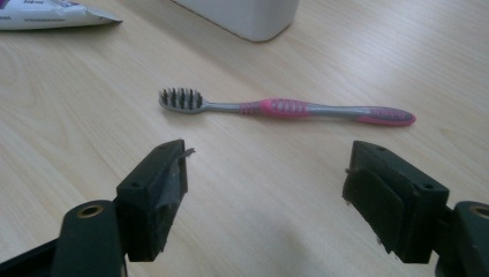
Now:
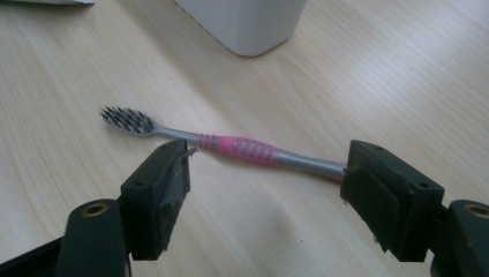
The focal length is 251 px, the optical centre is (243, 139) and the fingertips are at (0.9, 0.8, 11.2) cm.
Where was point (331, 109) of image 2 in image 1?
[341, 71]
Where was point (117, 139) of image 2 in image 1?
[172, 118]
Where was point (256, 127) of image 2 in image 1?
[285, 93]
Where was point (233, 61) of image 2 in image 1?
[250, 47]
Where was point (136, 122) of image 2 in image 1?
[189, 99]
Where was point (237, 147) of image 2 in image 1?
[275, 106]
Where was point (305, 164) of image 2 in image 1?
[333, 112]
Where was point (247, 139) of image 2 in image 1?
[282, 99]
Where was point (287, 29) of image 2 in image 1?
[289, 16]
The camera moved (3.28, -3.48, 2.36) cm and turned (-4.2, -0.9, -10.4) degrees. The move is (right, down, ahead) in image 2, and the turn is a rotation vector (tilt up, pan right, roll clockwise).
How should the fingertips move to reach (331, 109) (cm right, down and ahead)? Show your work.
Match in image 1: (341, 71)
Lens distortion: small
Corrected for the turn = (341, 71) rotated by (4.2, 0.9, 10.4) degrees = (360, 70)
Parallax in y = 70 - 109 = -39 px
Pixels from centre = 70 - 139 = -69 px
Depth = (focal length * move down - pixels from centre * move ahead) / parallax = (251 * (-3.48) - (-69) * 2.36) / (-39) = (-873.48 - (-162.84)) / (-39) = -710.64 / (-39) = 18.2 cm
Right of the camera = (x - centre x) * depth / focal length = (331 - 243) * 18.2 / 251 = 6.4 cm
Down from the camera = (y - centre y) * depth / focal length = (109 - 139) * 18.2 / 251 = -2.2 cm
From the fingertips = (right, down, depth) - fingertips = (6.4, -2.2, 18.2) - (0.9, 0.8, 11.2) = (5.5, -3.0, 7.0) cm
Would the fingertips close on that exact spot? no
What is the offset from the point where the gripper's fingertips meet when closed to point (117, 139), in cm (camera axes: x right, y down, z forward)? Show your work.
Match in image 1: (172, 118)
Lens distortion: small
Corrected for the turn = (172, 118) rotated by (4.2, 0.9, 10.4) degrees = (182, 87)
Parallax in x = 182 - 117 = 65 px
Pixels from centre = 182 - 243 = -61 px
Depth = (focal length * move right - pixels from centre * move ahead) / parallax = (251 * 3.28 - (-61) * 2.36) / 65 = (823.28 - (-143.96)) / 65 = 967.24 / 65 = 14.9 cm
Right of the camera = (x - centre x) * depth / focal length = (117 - 243) * 14.9 / 251 = -7.5 cm
Down from the camera = (y - centre y) * depth / focal length = (139 - 139) * 14.9 / 251 = 0.0 cm
From the fingertips = (right, down, depth) - fingertips = (-7.5, 0.0, 14.9) - (0.9, 0.8, 11.2) = (-8.4, -0.8, 3.7) cm
Would the fingertips close on that exact spot? no
